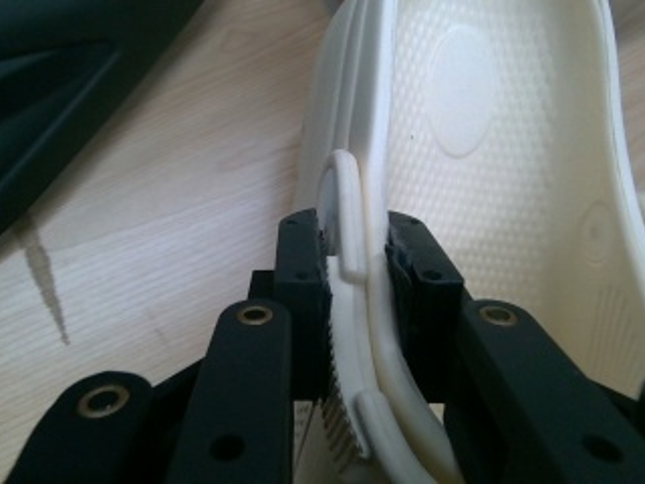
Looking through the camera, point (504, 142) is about 17.2 cm away.
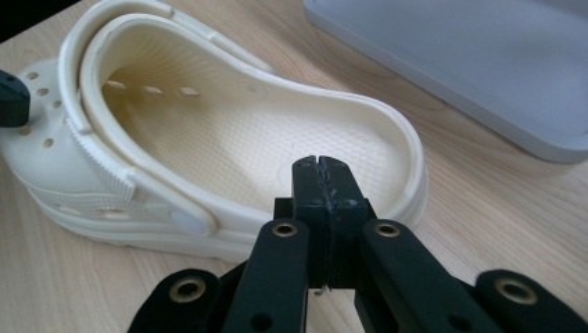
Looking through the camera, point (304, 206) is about 7.9 cm away.
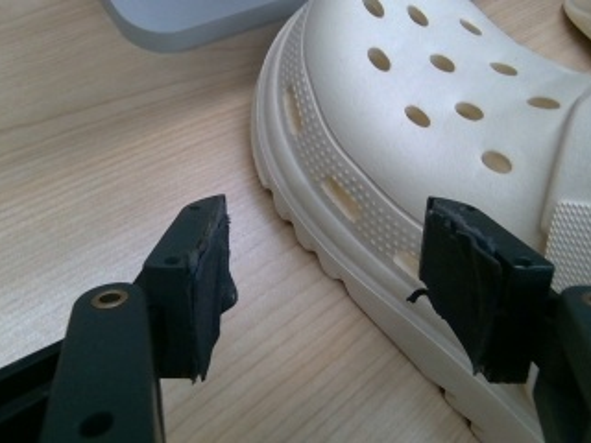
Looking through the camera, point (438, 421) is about 15.7 cm away.
